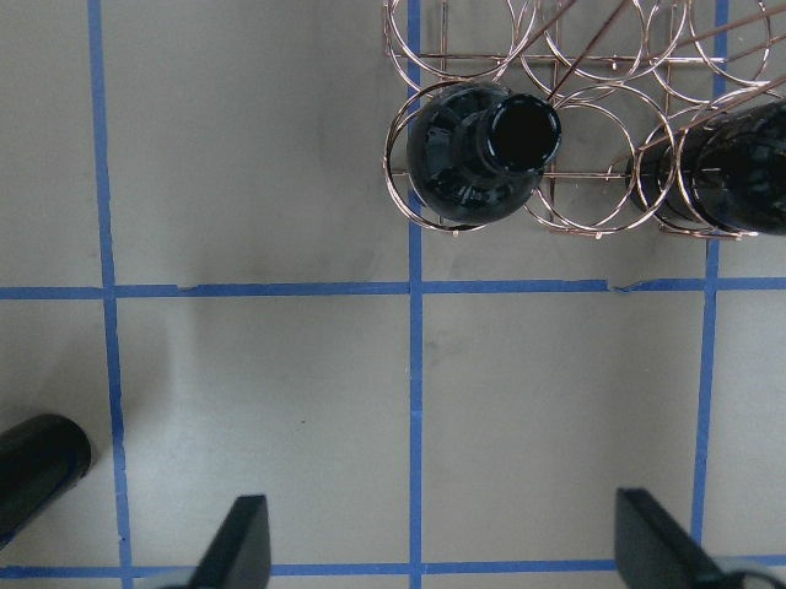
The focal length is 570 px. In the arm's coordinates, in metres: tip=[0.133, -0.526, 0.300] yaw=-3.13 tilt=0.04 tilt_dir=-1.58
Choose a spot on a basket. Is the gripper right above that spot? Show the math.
Basket: pixel (577, 74)
Where the gripper would land: (411, 347)
Offset right in the picture ≈ 0.130 m
Offset up in the picture ≈ 0.211 m
Picture right, in the arm's axes = (cos(yaw), sin(yaw)) = (cos(-3.13), sin(-3.13)) = (-1.000, -0.012)
Picture up, in the arm's axes = (-sin(yaw), cos(yaw)) = (0.012, -1.000)
Move = offset right * picture right + offset up * picture up = 0.130 * (-1.000, -0.012) + 0.211 * (0.012, -1.000) = (-0.127, -0.213) m
Target = tip + move = (0.133, -0.526) + (-0.127, -0.213) = (0.006, -0.739) m
Distance to move = sqrt((-0.127)^2 + (-0.213)^2) = 0.248 m
Lined up (within 0.02 m)? 0.248 >= 0.02, so no
